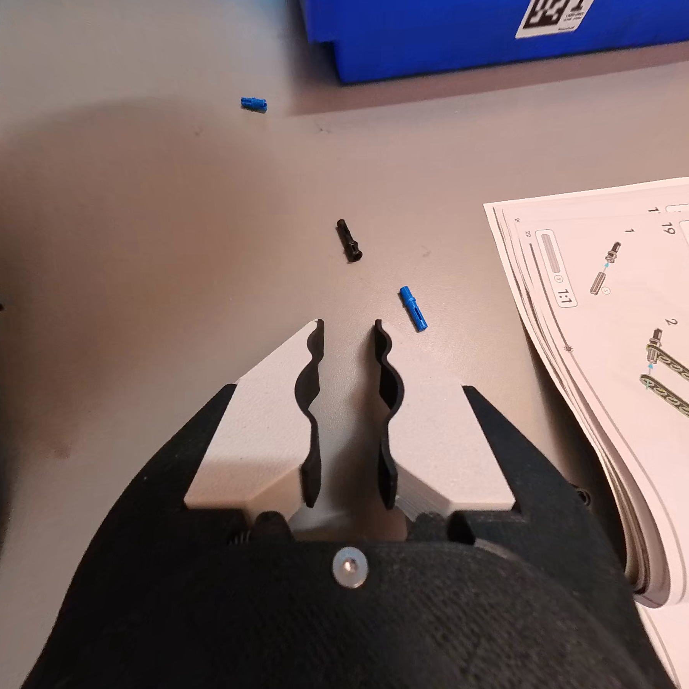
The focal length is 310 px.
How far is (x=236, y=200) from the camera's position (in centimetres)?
17.9

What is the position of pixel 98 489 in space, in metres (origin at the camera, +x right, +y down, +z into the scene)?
(-0.106, 0.063, 0.134)

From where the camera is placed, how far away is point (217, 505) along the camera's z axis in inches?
2.44

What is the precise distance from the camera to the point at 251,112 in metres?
0.198

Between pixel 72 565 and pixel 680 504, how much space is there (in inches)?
9.15

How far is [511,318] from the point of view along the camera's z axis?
15.7 centimetres

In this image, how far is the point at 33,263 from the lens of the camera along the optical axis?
0.549ft

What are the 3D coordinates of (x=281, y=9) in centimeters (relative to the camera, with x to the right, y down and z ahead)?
(-4.4, -23.5, 22.6)

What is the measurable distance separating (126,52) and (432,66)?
0.201 m

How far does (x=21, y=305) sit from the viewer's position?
6.31 inches

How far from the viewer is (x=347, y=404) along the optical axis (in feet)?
0.474

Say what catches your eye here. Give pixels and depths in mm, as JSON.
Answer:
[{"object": "black pin", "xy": [349, 240], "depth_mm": 165}, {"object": "open instruction booklet", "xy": [620, 362], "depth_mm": 140}, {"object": "blue pin", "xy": [413, 309], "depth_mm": 154}, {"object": "square marker tag", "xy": [553, 4], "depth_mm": 179}]

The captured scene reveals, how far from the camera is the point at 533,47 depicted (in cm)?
20.1

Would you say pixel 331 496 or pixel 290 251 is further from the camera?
pixel 290 251

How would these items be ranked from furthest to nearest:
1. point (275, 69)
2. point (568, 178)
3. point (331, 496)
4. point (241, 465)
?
point (275, 69) > point (568, 178) > point (331, 496) > point (241, 465)

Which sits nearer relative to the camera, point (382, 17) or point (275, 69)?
point (382, 17)

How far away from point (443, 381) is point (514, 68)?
0.788ft

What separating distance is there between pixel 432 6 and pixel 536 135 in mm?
91
